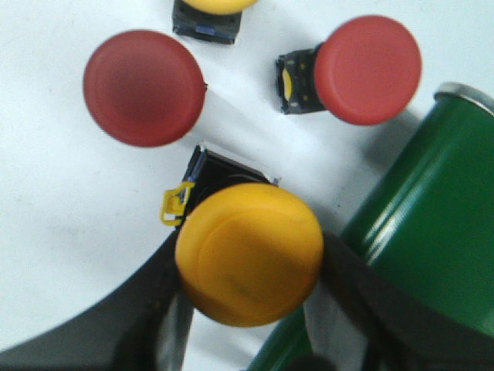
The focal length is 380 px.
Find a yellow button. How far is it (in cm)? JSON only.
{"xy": [249, 255], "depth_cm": 9.4}
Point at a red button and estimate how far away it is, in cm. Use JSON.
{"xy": [144, 86], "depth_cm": 12.2}
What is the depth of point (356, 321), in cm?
7.0
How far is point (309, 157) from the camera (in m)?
0.21
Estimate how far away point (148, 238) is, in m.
0.21
